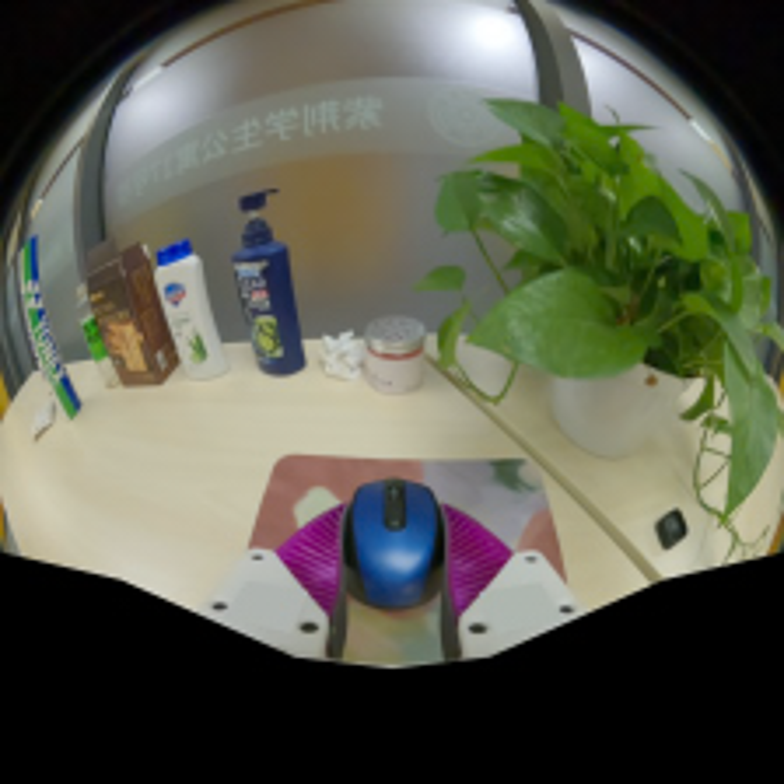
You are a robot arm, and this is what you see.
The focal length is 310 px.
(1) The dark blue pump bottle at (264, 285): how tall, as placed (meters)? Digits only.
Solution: 0.194
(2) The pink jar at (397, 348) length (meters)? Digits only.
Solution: 0.092
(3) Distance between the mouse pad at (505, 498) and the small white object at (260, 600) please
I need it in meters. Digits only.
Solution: 0.230
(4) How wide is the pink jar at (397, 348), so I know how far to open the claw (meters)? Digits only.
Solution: 0.062
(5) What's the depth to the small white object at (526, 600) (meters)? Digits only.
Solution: 0.069
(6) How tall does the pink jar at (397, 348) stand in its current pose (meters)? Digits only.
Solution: 0.070
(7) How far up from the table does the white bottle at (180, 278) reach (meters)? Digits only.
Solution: 0.190
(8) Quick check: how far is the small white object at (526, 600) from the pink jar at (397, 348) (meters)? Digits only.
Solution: 0.283
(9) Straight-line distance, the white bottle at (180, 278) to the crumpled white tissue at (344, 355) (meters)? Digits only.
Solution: 0.244
